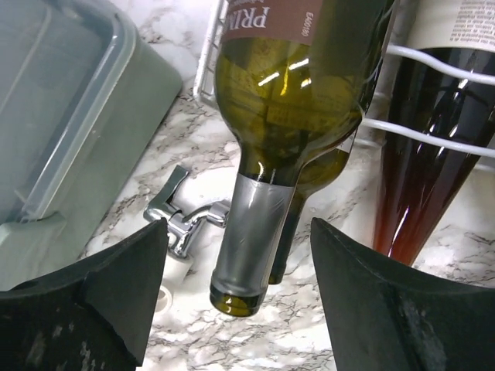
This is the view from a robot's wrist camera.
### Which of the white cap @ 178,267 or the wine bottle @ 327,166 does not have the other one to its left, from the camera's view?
the white cap

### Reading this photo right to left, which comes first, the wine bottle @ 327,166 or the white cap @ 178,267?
the wine bottle

